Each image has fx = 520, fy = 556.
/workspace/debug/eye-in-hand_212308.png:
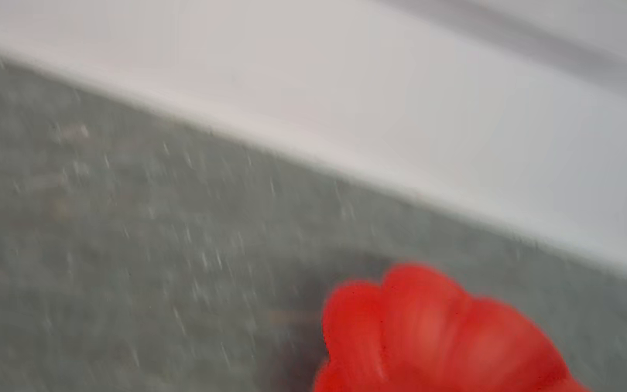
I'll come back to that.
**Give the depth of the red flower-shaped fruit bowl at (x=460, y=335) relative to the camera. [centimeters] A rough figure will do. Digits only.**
49

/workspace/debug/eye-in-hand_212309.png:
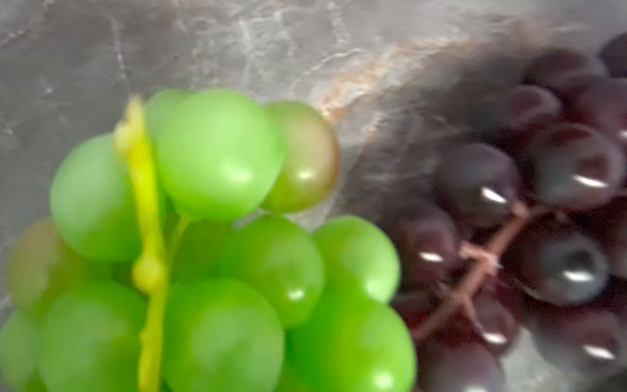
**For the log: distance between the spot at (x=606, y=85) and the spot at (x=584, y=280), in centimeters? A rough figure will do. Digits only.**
4

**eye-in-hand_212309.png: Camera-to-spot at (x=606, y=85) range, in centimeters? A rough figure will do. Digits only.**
15

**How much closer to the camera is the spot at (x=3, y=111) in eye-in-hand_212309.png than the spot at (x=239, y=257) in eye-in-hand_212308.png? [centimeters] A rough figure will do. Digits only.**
37

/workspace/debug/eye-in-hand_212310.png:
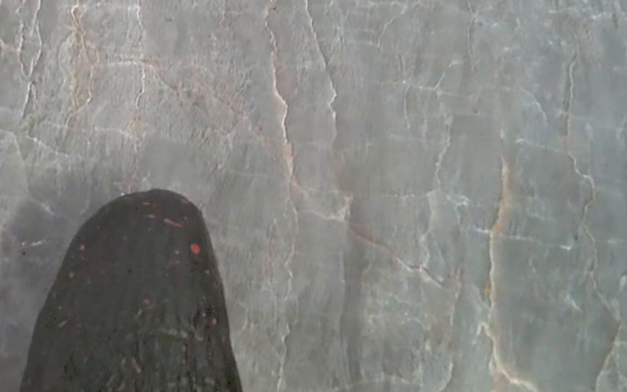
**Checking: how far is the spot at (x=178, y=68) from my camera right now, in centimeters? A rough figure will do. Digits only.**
19

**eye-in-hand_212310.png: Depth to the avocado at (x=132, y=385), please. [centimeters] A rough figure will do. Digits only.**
10

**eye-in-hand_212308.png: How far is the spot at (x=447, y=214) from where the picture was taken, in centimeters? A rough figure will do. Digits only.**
66

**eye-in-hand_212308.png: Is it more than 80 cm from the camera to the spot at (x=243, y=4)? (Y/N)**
N

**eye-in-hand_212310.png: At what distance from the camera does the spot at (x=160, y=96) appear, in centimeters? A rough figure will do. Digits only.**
18

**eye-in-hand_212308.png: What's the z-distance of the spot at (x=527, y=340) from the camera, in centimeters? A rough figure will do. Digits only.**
49

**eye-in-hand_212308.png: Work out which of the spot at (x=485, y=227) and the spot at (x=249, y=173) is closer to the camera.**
spot at (x=249, y=173)

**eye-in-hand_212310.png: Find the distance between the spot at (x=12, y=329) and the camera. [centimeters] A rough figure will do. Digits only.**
14

